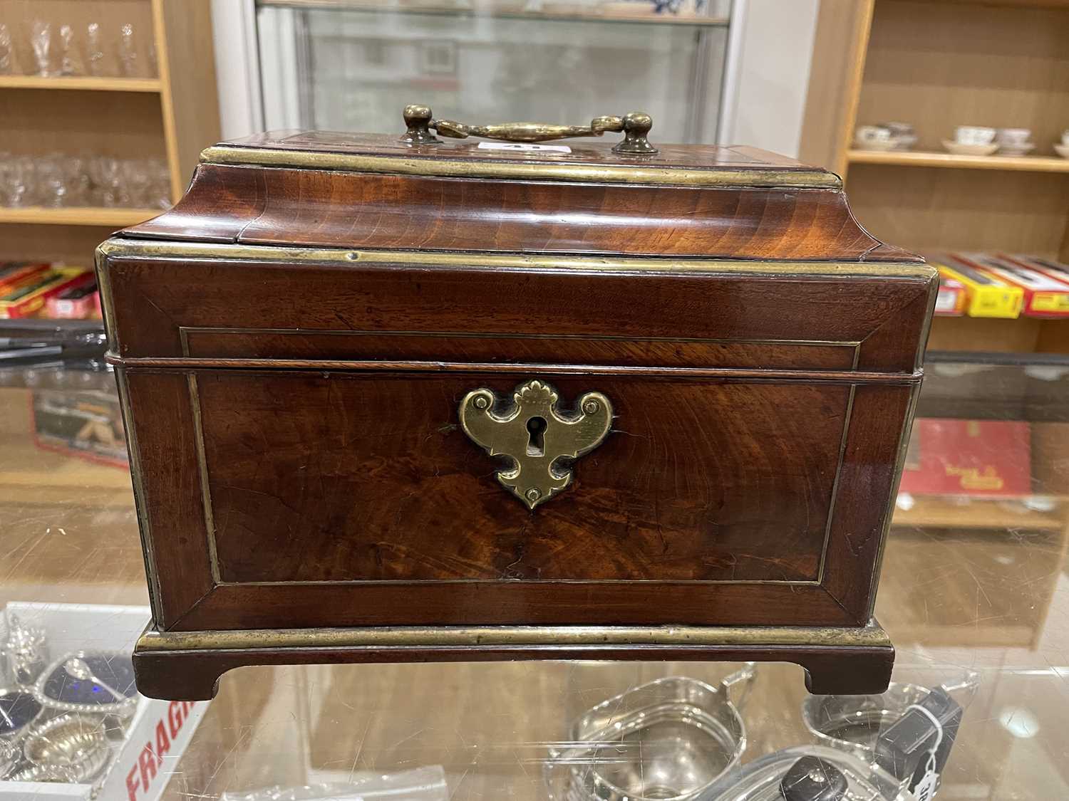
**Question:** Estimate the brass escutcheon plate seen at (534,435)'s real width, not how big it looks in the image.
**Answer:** 0.042 meters

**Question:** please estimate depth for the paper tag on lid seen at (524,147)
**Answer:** 0.373 meters

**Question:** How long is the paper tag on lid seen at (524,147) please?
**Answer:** 0.031 meters

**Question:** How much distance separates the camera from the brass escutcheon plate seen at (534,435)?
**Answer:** 0.331 meters

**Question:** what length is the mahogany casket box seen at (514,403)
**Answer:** 0.233 meters

